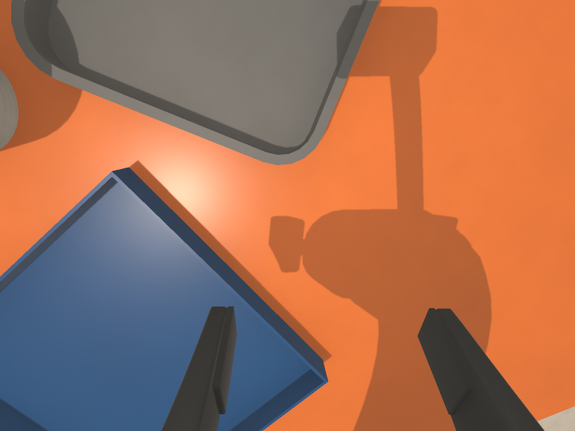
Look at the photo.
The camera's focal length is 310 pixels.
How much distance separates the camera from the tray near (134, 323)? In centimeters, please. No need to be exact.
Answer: 20 cm
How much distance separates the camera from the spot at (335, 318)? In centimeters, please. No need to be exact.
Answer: 21 cm
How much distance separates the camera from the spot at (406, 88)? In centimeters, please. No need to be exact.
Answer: 18 cm
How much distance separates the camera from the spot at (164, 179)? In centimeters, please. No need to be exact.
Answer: 18 cm
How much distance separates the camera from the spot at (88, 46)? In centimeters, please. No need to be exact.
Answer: 16 cm
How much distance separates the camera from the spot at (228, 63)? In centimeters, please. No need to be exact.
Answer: 17 cm
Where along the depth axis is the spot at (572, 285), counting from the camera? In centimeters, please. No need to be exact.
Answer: 22 cm
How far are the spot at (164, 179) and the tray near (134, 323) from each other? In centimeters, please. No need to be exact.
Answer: 10 cm
